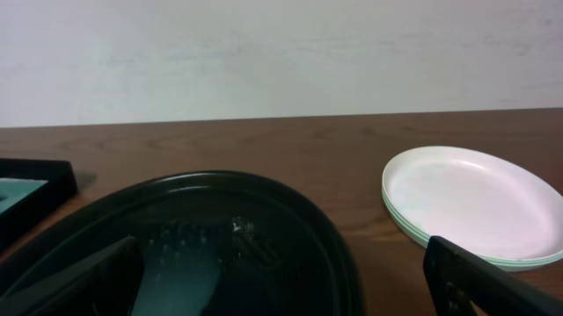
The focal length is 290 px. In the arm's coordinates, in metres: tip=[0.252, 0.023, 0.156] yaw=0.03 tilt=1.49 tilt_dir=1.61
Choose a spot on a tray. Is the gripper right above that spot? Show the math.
Tray: at (221, 237)
Going straight down, the gripper lands: below the picture
Error right in the picture ≈ -0.085 m
Error up in the picture ≈ 0.173 m
Picture right, in the arm's axes = (cos(yaw), sin(yaw)) = (cos(0.03), sin(0.03)) = (1.000, 0.030)
Picture up, in the arm's axes = (-sin(yaw), cos(yaw)) = (-0.030, 1.000)
Move = error right × picture right + error up × picture up = -0.085 × (1.000, 0.030) + 0.173 × (-0.030, 1.000) = (-0.090, 0.170) m
New position = tip + move = (0.252, 0.023) + (-0.090, 0.170) = (0.162, 0.193) m
Distance to move = √((-0.090)² + 0.170²) = 0.192 m
Lined up (within 0.02 m)? 0.192 ≥ 0.02, so no
